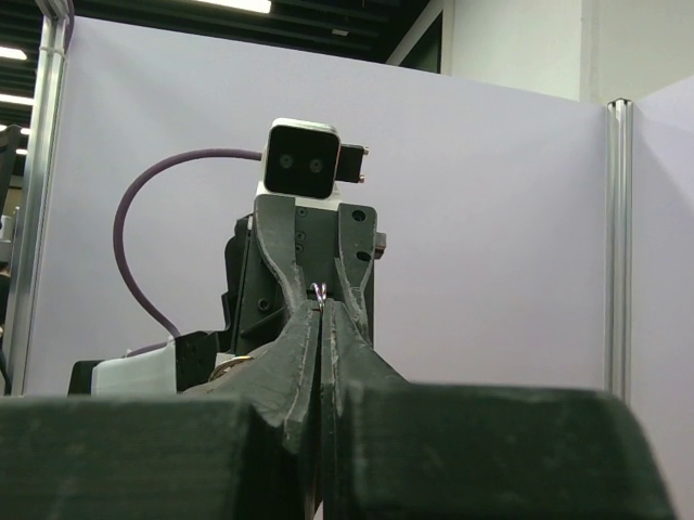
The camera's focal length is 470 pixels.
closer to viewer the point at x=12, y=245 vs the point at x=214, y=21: point at x=12, y=245
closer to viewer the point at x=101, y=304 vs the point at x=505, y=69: point at x=101, y=304
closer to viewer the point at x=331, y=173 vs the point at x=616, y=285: point at x=331, y=173
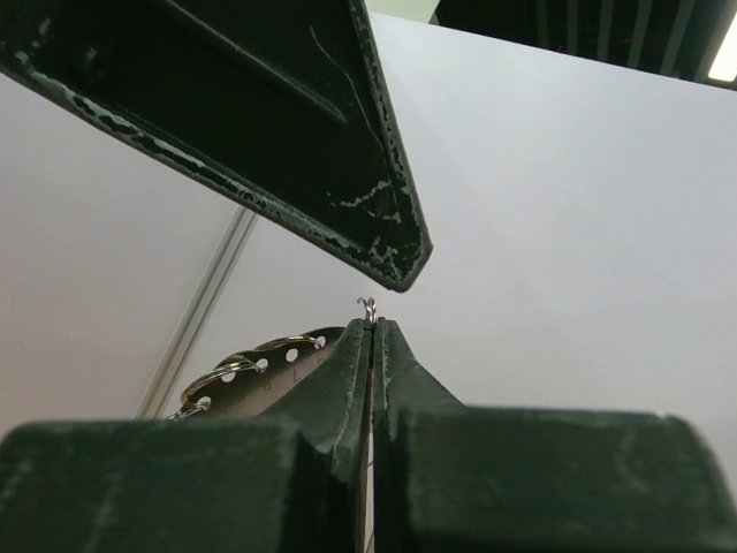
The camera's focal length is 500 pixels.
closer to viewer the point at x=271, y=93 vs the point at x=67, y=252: point at x=271, y=93
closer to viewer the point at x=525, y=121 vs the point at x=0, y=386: point at x=0, y=386
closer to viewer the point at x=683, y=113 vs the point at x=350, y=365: point at x=350, y=365
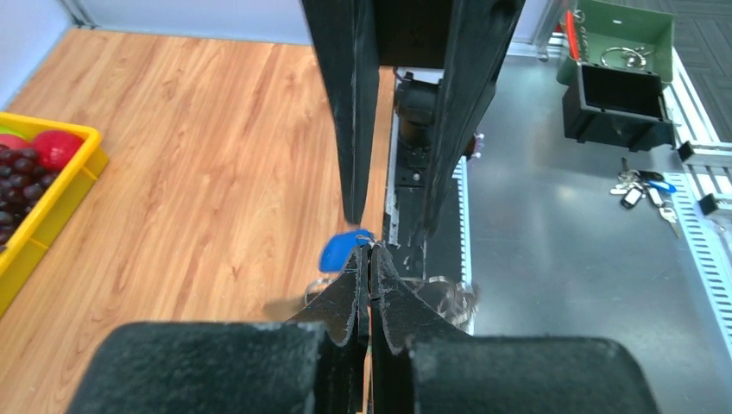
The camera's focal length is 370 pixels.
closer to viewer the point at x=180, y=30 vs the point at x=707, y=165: point at x=707, y=165
